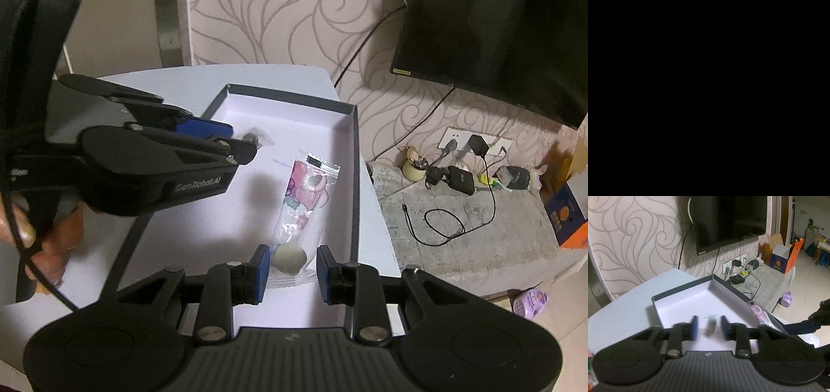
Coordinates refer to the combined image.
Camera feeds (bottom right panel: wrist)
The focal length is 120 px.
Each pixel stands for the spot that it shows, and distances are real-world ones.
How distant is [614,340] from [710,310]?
242 mm

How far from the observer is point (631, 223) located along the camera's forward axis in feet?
1.08

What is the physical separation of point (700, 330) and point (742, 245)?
92.1 cm

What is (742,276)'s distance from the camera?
3.414 ft

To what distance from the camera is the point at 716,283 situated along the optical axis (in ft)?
1.01

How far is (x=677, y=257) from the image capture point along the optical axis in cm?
56.8

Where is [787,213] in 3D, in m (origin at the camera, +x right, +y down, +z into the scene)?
(1.796, -1.820, 1.788)

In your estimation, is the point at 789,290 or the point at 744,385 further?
the point at 789,290

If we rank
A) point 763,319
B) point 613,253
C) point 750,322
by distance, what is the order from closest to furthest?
point 763,319 → point 750,322 → point 613,253

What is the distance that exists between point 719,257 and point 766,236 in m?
0.95

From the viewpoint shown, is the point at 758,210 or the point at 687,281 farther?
the point at 758,210

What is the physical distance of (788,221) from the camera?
192.7cm

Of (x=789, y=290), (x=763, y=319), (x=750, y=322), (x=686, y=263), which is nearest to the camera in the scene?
(x=763, y=319)

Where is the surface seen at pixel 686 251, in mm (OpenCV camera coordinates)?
(-116, -223, 591)

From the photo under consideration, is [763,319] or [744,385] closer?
[744,385]

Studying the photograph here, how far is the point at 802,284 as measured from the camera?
168.5cm

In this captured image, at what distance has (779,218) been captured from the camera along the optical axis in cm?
124.5

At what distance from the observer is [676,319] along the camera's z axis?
245 millimetres

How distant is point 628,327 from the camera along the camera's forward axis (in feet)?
0.74

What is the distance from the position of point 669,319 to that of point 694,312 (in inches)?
2.19

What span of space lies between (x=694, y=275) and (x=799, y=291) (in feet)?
5.93

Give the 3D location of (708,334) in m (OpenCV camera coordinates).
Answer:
(0.000, 0.076, 0.214)

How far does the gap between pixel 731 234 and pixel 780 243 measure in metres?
0.93
